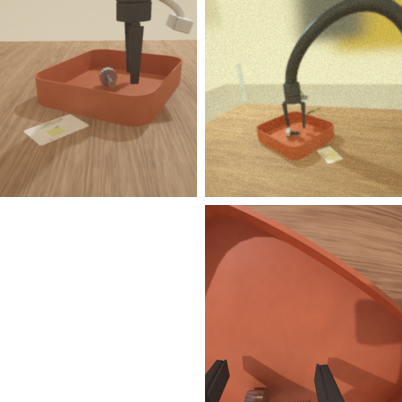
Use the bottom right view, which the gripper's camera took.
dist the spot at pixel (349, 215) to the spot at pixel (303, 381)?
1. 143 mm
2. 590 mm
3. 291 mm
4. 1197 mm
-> 1
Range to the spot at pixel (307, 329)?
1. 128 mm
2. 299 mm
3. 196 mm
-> 1
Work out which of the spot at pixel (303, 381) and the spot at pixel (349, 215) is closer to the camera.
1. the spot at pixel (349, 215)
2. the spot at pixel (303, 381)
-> 1
